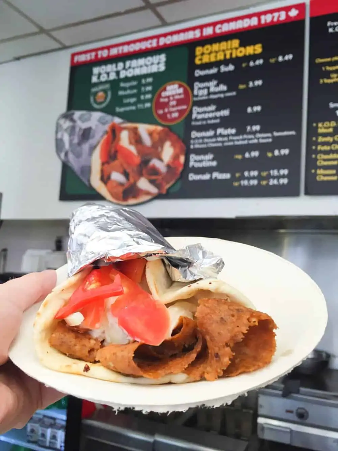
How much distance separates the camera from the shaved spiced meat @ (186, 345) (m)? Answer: It's roughly 0.384 meters from the lens.
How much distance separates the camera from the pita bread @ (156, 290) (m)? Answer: It's roughly 0.408 meters from the lens.
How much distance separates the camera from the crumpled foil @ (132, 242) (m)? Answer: It's roughly 0.411 meters from the lens.
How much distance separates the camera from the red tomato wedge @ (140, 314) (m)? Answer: It's roughly 0.382 meters from the lens.
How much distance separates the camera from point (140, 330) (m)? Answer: It's roughly 0.373 meters from the lens.
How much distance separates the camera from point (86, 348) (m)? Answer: It's roughly 0.394 meters from the lens.
